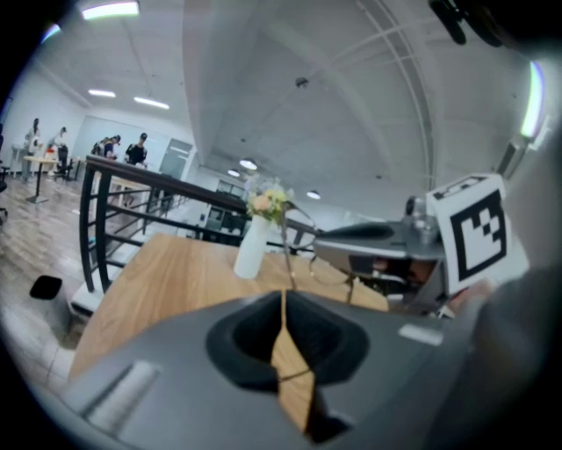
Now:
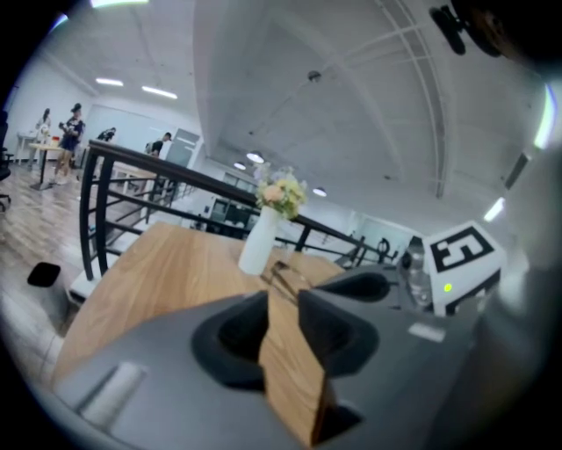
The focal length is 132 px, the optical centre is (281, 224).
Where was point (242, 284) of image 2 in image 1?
[238, 287]
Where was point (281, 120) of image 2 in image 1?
[272, 127]
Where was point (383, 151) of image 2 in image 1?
[373, 151]
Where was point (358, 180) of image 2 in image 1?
[351, 181]
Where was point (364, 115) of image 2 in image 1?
[353, 117]
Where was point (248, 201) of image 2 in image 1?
[241, 210]
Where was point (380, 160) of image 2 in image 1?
[371, 160]
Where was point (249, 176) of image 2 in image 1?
[243, 183]
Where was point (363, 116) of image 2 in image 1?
[351, 118]
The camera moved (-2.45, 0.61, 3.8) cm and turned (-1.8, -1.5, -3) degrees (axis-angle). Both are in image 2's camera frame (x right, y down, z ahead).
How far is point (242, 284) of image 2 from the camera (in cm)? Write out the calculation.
In image 1: (238, 287)
Lens distortion: small
Without the rotation = (238, 287) rotated by (1.8, 1.5, 3) degrees = (239, 279)
Shift in y = 279 - 284 = -5 px, too small to triangulate
Depth by eye ≈ 36.3 cm
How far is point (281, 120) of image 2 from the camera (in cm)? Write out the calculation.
In image 1: (272, 127)
Lens distortion: too large to triangulate
Depth by eye ≈ 303.4 cm
